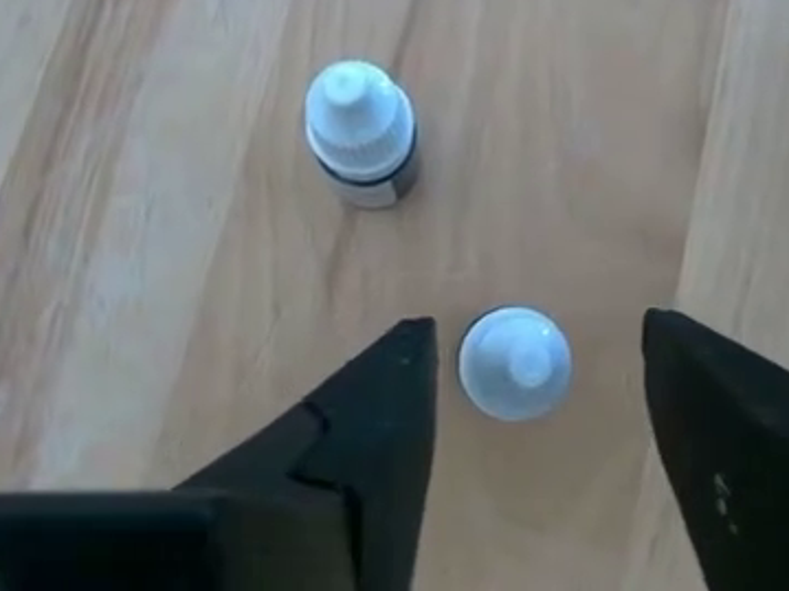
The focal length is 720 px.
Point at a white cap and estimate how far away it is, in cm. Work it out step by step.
Location: (515, 352)
Edge pixels: (460, 364), (570, 364)
Apparent size = 570 - 460 = 110 px
Real size ≈ 1.6 cm
Depth = focal length × real size / apparent size = 720 × 1.6 / 110 = 10.5 cm
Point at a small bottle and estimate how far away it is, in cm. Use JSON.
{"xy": [363, 135], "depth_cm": 11.1}
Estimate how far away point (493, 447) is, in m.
0.144
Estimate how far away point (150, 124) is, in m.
0.152
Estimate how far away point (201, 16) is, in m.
0.157
